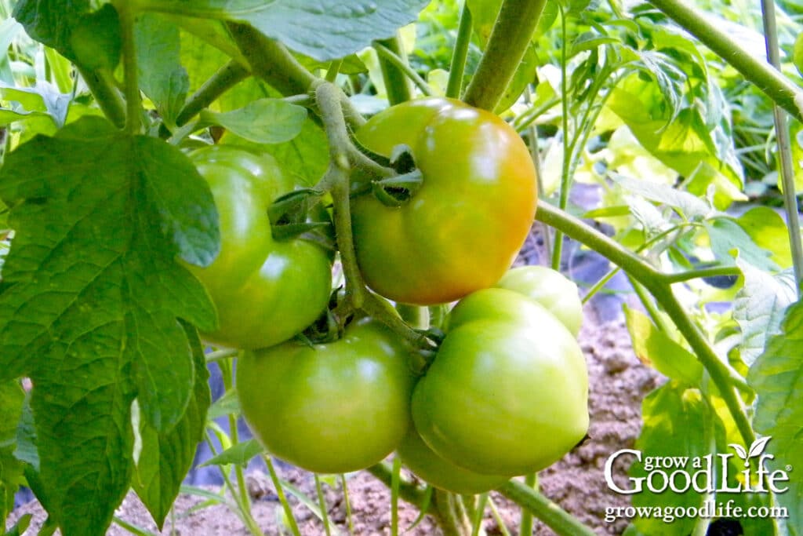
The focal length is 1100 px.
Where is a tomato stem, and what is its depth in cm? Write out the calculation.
Location: (212, 90)
Edges: (176, 122), (241, 64)
Size in the image = √((241 − 176)² + (122 − 64)²) = 87 px
Real size ≈ 3.4 cm
Depth = focal length × real size / size in the image = 1100 × 3.4 / 87 = 43.0 cm
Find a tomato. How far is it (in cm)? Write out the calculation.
Location: (445, 202)
Edges: (414, 302), (475, 109)
Size in the image = √((475 − 414)² + (302 − 109)²) = 202 px
Real size ≈ 6.9 cm
Depth = focal length × real size / size in the image = 1100 × 6.9 / 202 = 37.6 cm
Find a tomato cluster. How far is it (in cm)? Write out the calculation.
Location: (403, 259)
Edges: (194, 153), (573, 445)
Size in the image = √((573 − 194)² + (445 − 153)²) = 478 px
Real size ≈ 16.4 cm
Depth = focal length × real size / size in the image = 1100 × 16.4 / 478 = 37.7 cm
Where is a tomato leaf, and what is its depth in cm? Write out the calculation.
Location: (172, 445)
Edges: (149, 511), (202, 347)
Size in the image = √((202 − 149)² + (511 − 347)²) = 172 px
Real size ≈ 5.6 cm
Depth = focal length × real size / size in the image = 1100 × 5.6 / 172 = 35.8 cm
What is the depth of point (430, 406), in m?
0.373
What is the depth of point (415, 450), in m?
0.410
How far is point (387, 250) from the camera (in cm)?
37.4
